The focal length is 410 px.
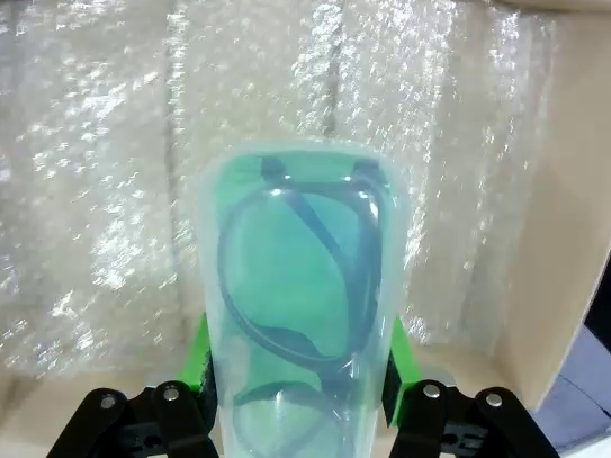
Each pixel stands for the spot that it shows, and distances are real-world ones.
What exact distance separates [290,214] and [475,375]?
8.81 inches

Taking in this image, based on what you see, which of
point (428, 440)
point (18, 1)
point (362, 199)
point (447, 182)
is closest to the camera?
point (428, 440)

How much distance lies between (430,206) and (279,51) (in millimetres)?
132

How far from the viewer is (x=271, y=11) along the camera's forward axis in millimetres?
195

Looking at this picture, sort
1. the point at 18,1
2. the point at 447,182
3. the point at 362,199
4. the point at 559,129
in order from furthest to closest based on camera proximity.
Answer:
the point at 447,182 → the point at 559,129 → the point at 18,1 → the point at 362,199

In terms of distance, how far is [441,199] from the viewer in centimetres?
25.1

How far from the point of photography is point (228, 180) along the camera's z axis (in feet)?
0.360

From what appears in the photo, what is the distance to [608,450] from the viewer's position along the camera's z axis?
640mm

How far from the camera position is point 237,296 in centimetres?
11.5

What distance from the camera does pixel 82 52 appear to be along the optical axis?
18.4 centimetres

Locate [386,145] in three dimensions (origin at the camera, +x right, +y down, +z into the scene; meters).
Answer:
(0.048, -0.049, 0.233)

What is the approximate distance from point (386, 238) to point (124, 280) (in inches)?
7.51

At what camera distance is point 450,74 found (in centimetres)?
22.0

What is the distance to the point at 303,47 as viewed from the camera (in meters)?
0.206

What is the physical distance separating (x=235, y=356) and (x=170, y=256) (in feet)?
0.457

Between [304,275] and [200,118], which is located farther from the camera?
[200,118]

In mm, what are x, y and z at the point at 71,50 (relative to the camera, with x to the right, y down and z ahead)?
(-127, -98, 181)

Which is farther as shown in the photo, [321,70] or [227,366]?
[321,70]

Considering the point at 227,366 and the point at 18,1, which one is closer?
the point at 227,366

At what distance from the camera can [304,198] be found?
0.109m

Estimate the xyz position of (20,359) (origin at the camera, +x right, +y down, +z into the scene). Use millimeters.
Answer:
(-196, 89, 222)

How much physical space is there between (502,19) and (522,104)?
0.182 ft
